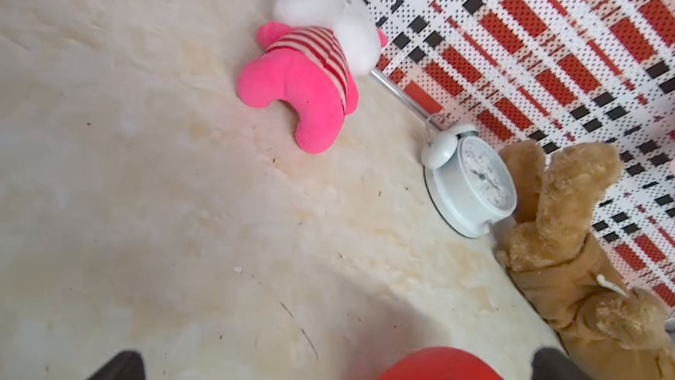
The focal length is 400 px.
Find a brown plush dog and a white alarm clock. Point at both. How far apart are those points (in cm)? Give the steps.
Brown plush dog: at (606, 317), depth ≈ 41.3 cm
White alarm clock: at (470, 187), depth ≈ 46.2 cm
Difference in the image plane ≈ 17.2 cm
Depth difference = 46.2 - 41.3 = 4.9 cm
Straight-line distance = √(difference in the image plane² + depth difference²) = √(17.2² + 4.9²) = 17.9 cm
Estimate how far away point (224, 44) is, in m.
0.404
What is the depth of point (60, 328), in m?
0.221
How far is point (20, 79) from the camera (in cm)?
27.2
